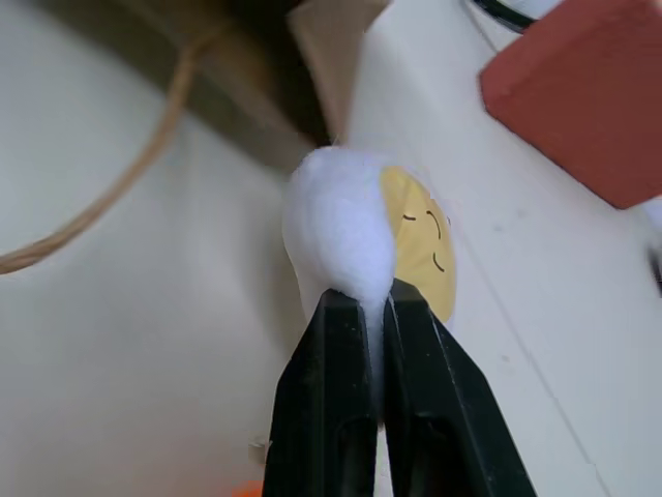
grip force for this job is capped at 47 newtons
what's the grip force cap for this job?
47 newtons
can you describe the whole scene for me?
a black two-fingered gripper is pinching a soft white toy with a yellow face patch, over a pale surface. around it there's a reddish block-like object at the upper right, a brown cardboard-looking thing at the top, and a tan cord-like loop on the left. a bit of something orange pokes in at the bottom.
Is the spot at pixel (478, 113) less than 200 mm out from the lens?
No.
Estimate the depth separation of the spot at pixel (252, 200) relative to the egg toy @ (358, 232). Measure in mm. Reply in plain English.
Seen from the camera, the spot at pixel (252, 200) lies further off than the egg toy @ (358, 232) by about 80 mm.
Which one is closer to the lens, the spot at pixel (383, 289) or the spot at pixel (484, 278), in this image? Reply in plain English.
The nearer to the camera, of the spot at pixel (383, 289) and the spot at pixel (484, 278), is the spot at pixel (383, 289).
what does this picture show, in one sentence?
a close-up of a black gripper holding a white plush toy with a smiling yellow face above a light surface.
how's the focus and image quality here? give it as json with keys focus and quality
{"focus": "soft, with the background blurry", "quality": "fairly low"}
